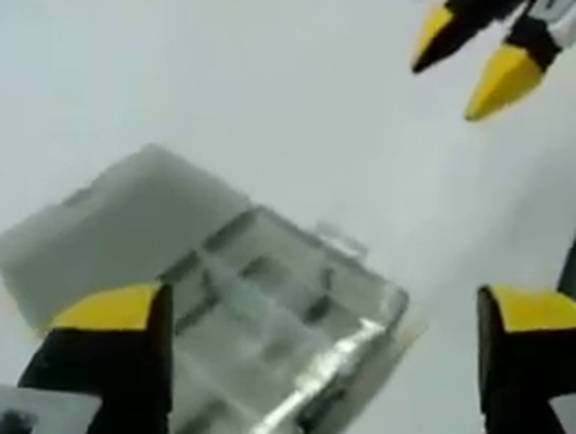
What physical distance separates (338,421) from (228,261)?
12.5 cm

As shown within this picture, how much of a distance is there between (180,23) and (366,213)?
401mm

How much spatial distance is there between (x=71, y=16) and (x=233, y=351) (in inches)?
22.93

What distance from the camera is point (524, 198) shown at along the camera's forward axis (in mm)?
361

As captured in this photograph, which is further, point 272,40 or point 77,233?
point 272,40

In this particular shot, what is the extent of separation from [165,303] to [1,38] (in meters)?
0.66

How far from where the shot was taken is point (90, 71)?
0.50m

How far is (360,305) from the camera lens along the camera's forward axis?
0.927 feet

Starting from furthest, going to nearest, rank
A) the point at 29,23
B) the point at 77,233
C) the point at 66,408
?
the point at 29,23 > the point at 77,233 > the point at 66,408

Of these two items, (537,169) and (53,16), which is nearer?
(537,169)

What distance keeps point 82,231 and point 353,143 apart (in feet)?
0.80

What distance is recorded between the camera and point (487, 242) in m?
0.34

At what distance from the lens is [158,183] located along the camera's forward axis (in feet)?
1.18

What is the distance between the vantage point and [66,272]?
0.29m

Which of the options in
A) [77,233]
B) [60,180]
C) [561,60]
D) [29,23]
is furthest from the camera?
[29,23]

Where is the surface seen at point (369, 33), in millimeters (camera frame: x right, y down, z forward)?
(105, -233, 559)

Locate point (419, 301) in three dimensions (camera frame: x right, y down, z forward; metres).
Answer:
(0.086, 0.060, 0.304)

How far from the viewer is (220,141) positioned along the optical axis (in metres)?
0.42

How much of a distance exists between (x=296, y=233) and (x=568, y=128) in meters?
0.33

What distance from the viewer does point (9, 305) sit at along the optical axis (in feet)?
0.95

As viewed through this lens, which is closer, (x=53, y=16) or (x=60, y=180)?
(x=60, y=180)

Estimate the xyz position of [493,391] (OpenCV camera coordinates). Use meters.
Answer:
(0.040, 0.038, 0.085)

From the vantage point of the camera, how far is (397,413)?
0.25m
